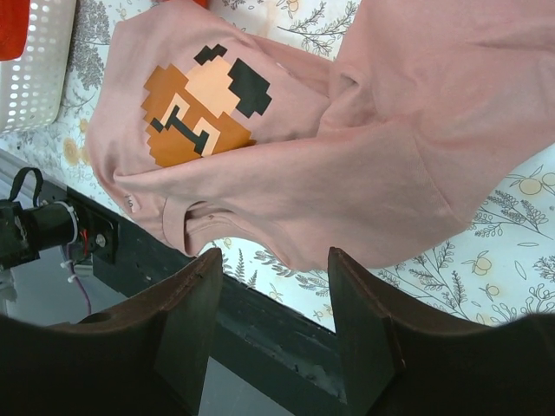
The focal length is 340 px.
1. Camera distance of the surface at x=60, y=172?
It's about 20 inches away.
2. Camera distance of the surface at x=461, y=211?
It's about 7 inches away.
3. Camera distance of the surface at x=140, y=306?
It's about 3 inches away.
4. Camera distance of the surface at x=261, y=373?
It's about 15 inches away.
5. Camera distance of the surface at x=119, y=87?
It's about 12 inches away.
6. Camera distance of the surface at x=81, y=256?
It's about 21 inches away.
7. How far apart, point to point, are the surface at x=461, y=211 and the surface at x=60, y=172?
It's about 21 inches.
